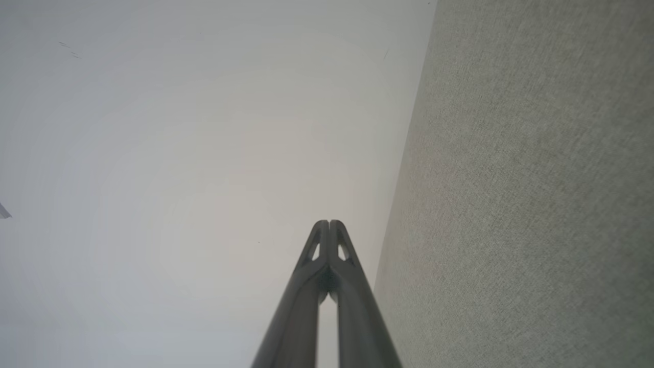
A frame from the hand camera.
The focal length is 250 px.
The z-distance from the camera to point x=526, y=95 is 15 centimeters.
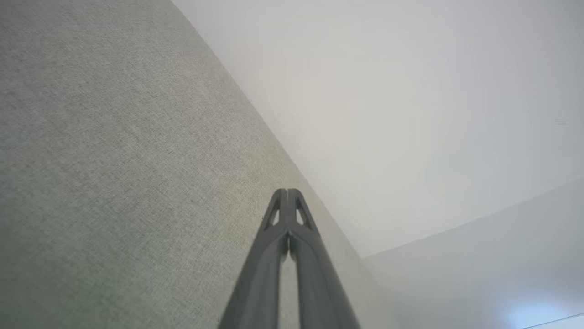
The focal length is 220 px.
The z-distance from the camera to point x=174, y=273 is 17 centimeters.
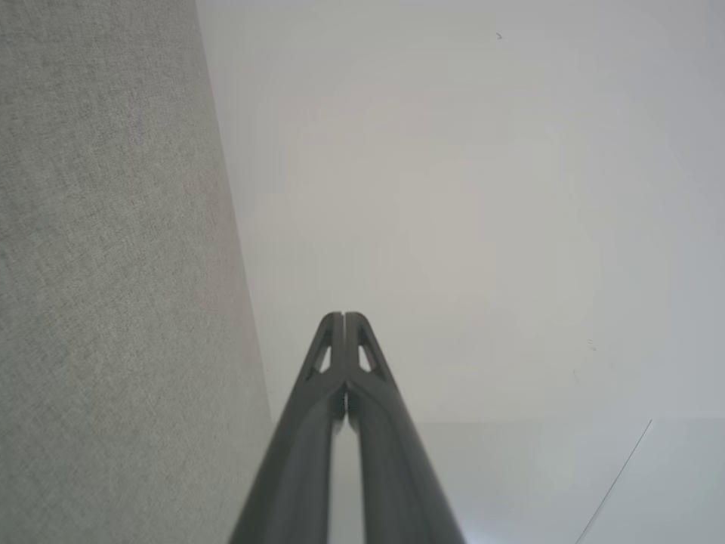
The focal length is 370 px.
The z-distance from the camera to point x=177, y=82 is 27 centimeters.
